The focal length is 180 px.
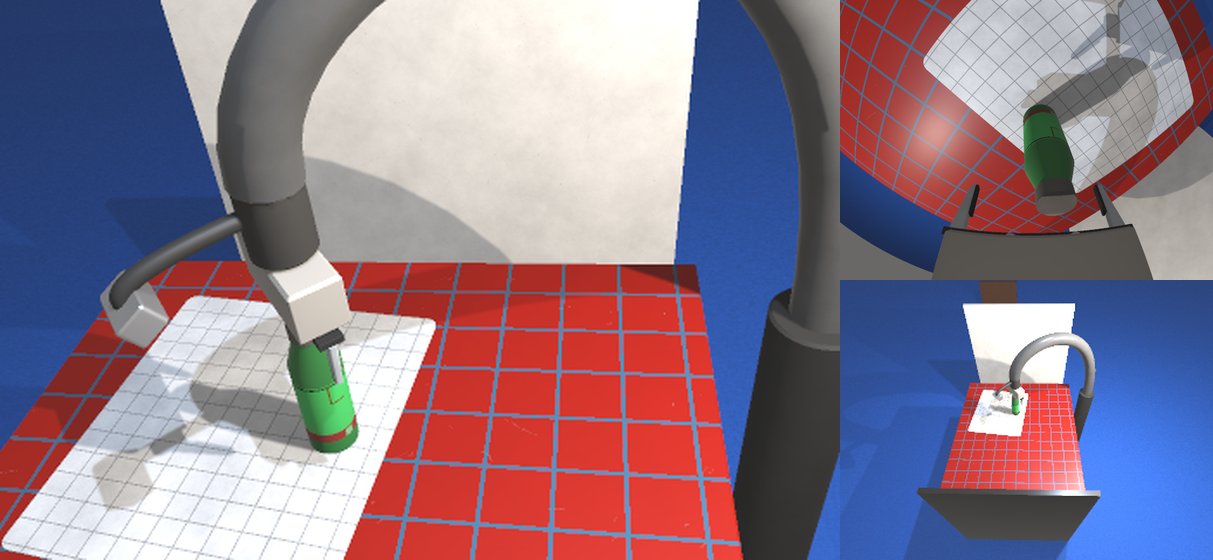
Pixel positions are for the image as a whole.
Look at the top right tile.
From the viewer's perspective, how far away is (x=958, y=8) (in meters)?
0.152

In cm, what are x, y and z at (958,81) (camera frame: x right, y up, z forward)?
(-8.1, 7.1, 19.9)

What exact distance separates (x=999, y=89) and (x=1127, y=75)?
0.166 metres

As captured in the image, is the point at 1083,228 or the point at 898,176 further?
the point at 1083,228

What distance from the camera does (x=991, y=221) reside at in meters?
0.362

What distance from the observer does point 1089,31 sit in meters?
0.170

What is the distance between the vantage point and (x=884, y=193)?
1.328m

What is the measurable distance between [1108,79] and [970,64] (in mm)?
168

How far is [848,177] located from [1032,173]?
7.419 feet

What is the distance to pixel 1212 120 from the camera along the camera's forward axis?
98.8cm

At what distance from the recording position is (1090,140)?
25.1 centimetres

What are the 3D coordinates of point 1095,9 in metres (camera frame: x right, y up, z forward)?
(0.078, 0.147, 0.155)

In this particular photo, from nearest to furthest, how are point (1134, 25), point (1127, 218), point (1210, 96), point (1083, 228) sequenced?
point (1134, 25)
point (1210, 96)
point (1127, 218)
point (1083, 228)

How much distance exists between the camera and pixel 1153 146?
26.4cm

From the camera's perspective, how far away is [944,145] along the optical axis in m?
0.249

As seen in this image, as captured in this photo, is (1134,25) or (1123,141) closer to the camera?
(1134,25)

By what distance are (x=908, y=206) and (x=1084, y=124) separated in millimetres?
1839
